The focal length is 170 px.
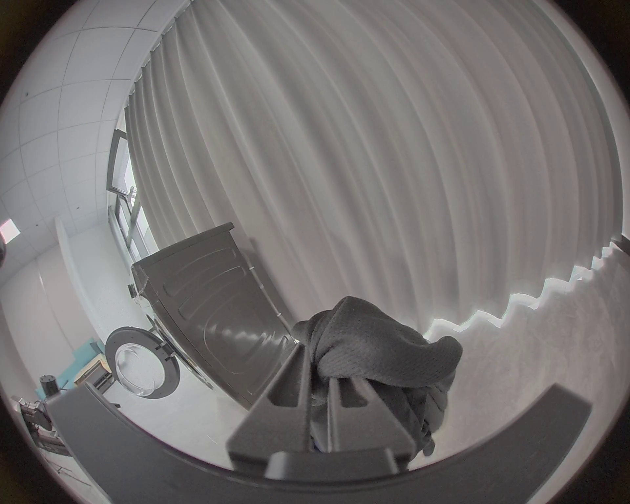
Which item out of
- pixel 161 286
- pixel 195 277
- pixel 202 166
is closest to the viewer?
pixel 161 286

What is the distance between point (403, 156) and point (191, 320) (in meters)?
0.830

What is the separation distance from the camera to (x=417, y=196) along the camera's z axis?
1.651 feet

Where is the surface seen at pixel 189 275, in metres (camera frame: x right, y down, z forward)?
(-0.393, 0.076, 0.453)

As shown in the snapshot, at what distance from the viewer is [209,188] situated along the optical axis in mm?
776

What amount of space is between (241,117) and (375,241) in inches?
29.44

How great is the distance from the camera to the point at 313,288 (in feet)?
2.523

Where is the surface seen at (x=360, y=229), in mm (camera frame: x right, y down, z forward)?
(166, -79, 611)

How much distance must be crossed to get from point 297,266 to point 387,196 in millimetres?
544

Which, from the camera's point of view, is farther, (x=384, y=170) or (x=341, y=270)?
(x=341, y=270)

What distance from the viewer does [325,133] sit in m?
0.514

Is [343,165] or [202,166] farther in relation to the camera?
[202,166]

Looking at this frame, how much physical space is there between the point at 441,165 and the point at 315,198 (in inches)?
18.29

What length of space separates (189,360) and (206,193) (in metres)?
0.778

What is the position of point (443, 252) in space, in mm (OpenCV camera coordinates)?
(470, 4, 535)

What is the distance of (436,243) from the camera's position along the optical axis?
54.5 centimetres

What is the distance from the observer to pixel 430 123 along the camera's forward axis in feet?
1.210

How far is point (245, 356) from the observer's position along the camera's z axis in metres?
0.527

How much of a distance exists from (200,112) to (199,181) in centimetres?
36.2

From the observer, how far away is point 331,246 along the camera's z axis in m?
0.743

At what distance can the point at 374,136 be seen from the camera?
0.449 m

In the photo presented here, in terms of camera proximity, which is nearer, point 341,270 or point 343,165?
point 343,165

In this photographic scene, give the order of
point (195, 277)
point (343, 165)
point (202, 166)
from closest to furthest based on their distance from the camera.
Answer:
point (195, 277) → point (343, 165) → point (202, 166)
